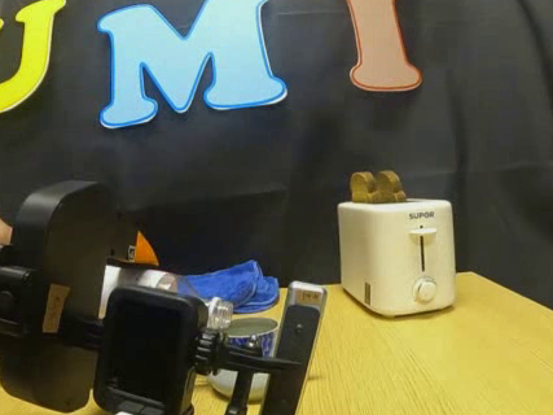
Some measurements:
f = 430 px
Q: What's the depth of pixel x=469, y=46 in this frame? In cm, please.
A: It's roughly 74.3 cm from the lens.
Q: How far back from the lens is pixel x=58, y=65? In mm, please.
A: About 703 mm.
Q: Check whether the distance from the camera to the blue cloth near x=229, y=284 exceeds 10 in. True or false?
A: True
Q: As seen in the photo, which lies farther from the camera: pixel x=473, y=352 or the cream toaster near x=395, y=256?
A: The cream toaster near x=395, y=256 is more distant.
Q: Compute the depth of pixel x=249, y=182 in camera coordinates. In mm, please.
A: Maybe 719 mm.
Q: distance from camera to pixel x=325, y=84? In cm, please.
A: Roughly 73.1 cm from the viewpoint.
